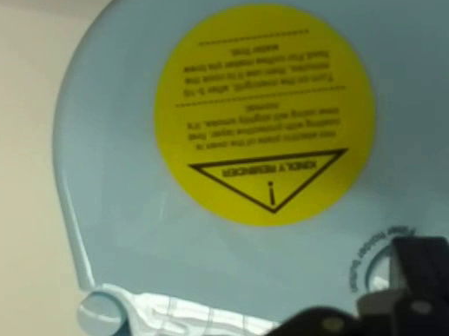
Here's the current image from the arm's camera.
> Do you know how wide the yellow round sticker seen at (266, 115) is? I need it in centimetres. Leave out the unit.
6.4
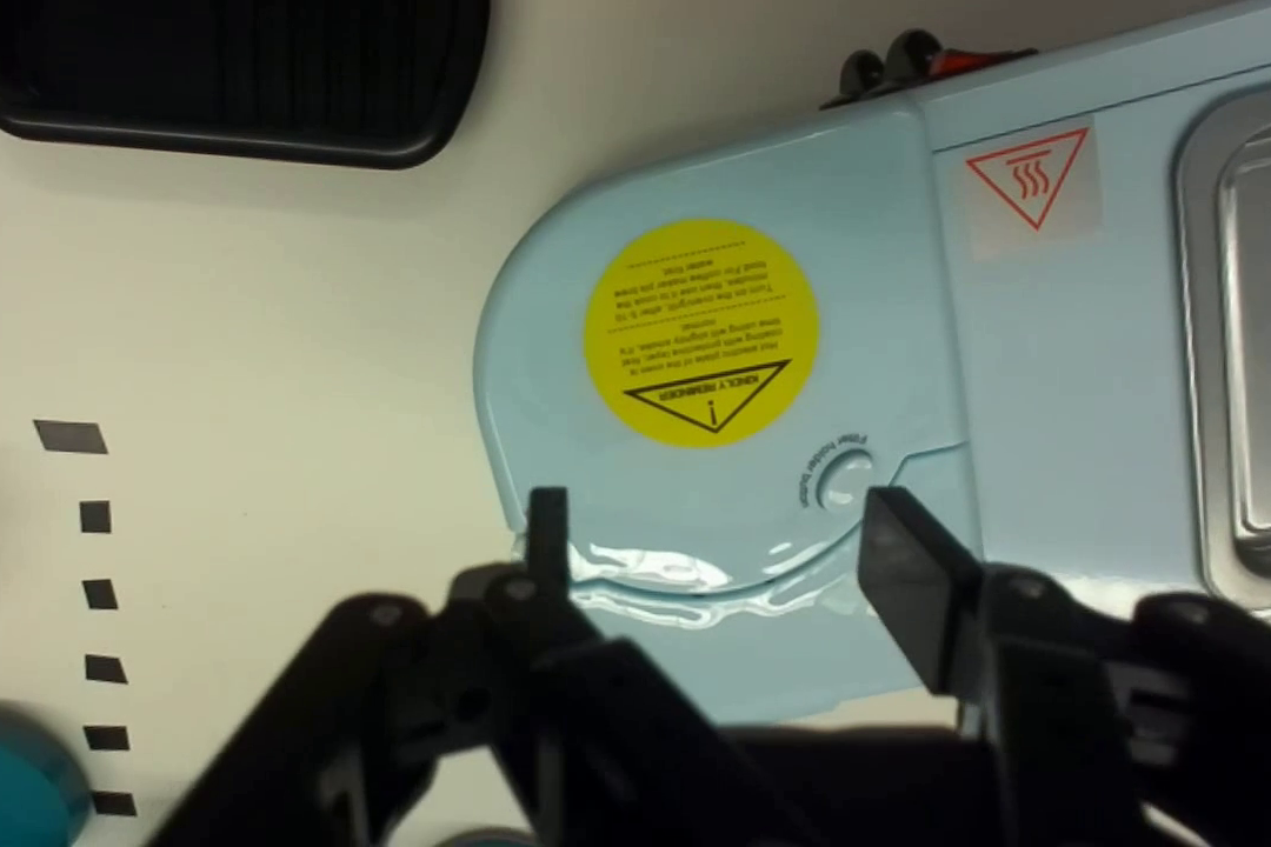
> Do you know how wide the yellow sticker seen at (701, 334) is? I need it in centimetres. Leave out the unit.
6.5
